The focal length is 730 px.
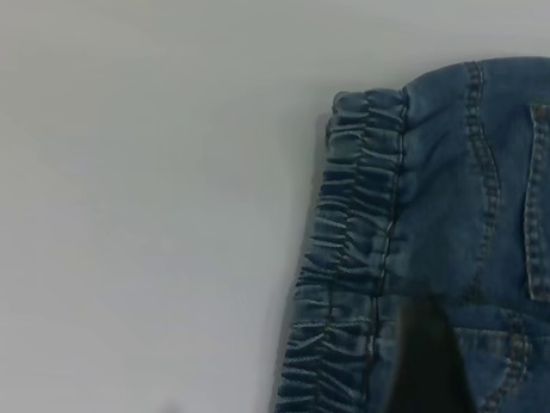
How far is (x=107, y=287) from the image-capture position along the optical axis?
1.155 feet

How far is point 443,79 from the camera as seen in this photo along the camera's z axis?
15.98 inches

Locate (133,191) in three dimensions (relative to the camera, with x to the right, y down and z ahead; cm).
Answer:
(-7.1, -0.8, 37.2)

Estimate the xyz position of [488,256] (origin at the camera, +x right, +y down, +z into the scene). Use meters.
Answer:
(0.112, 0.026, 0.380)

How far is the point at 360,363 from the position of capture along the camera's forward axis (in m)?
0.341

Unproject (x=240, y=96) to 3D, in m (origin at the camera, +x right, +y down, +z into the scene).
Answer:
(-0.019, -0.061, 0.403)

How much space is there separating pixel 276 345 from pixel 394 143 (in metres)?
0.123

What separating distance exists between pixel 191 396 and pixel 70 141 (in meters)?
0.141

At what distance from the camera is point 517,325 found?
1.155 feet

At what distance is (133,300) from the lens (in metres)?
0.352

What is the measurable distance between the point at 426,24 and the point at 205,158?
0.557 feet

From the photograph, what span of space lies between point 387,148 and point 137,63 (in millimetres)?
142

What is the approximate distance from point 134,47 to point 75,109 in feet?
0.161

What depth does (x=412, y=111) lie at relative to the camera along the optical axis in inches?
15.43

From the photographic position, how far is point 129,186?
1.220 ft

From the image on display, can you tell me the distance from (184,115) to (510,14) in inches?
9.01

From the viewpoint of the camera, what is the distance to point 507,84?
1.373 ft

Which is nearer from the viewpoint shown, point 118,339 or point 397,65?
point 118,339

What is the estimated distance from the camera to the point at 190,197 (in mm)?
376

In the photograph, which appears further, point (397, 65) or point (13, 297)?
point (397, 65)
